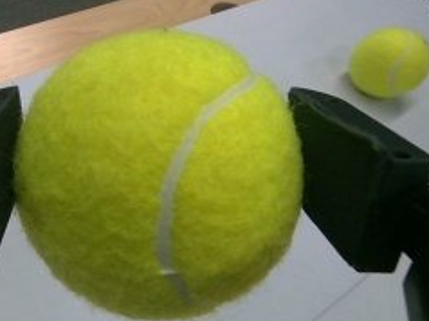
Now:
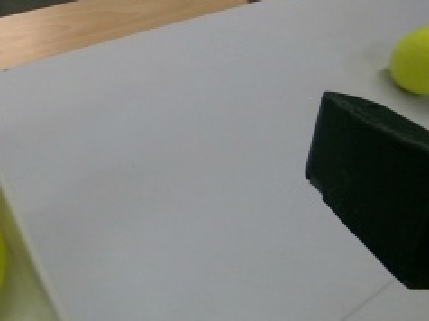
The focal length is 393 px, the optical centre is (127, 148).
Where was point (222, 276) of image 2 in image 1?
hidden
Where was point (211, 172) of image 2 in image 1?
hidden
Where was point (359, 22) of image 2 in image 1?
[321, 27]
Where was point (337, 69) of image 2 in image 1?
[298, 76]
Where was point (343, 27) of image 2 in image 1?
[305, 33]
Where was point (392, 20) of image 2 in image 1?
[354, 23]
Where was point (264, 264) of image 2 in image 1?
hidden
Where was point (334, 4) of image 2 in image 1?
[296, 10]
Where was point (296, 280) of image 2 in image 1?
[249, 296]
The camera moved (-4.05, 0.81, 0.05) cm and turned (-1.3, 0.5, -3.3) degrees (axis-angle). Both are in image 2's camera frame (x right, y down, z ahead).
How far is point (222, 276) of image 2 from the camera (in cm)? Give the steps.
In image 1: hidden, so can't triangulate
Estimated depth ≈ 25.8 cm
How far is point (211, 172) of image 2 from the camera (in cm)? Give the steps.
In image 1: hidden, so can't triangulate
Estimated depth ≈ 30.8 cm
